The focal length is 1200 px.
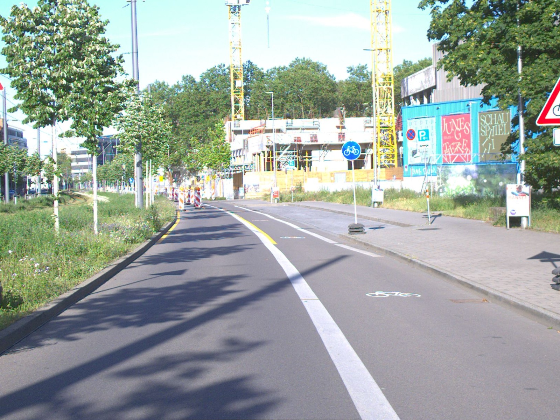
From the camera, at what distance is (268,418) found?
793cm

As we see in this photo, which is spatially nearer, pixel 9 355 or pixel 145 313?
pixel 9 355

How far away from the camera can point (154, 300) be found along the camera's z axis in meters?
15.8

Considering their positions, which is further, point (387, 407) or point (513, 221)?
point (513, 221)

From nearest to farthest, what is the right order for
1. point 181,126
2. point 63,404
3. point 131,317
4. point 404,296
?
point 63,404 < point 131,317 < point 404,296 < point 181,126

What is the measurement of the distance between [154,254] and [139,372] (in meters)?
16.3

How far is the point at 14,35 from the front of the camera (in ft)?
79.7

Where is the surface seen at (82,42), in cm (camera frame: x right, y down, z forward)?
(-397, -336, 2408)

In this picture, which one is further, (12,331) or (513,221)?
(513,221)

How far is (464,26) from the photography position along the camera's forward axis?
35.9m

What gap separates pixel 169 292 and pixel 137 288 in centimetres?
75

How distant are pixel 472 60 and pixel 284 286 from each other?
1827cm

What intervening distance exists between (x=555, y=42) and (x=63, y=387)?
25880 millimetres

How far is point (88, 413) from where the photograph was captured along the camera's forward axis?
811 cm

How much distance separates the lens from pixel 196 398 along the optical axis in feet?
28.4

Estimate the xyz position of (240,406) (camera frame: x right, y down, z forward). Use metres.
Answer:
(-0.27, 1.35, 8.32)

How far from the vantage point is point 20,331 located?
11.5 meters

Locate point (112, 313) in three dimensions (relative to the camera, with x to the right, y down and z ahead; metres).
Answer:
(-2.01, 1.23, 14.33)

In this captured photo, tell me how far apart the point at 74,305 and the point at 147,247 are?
12.4 metres

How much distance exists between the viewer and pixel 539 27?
109 feet

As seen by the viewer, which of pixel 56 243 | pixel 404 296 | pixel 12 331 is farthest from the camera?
pixel 56 243

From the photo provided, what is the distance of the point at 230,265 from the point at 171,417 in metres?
15.0

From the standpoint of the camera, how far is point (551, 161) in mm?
32273
